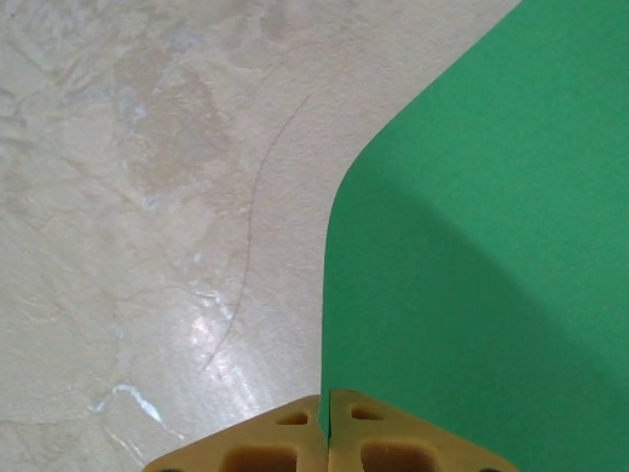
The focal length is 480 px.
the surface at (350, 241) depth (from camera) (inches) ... 5
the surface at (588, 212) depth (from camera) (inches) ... 5
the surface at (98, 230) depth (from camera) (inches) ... 7
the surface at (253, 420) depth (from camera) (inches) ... 3
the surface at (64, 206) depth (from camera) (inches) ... 7
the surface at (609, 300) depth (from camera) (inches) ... 4
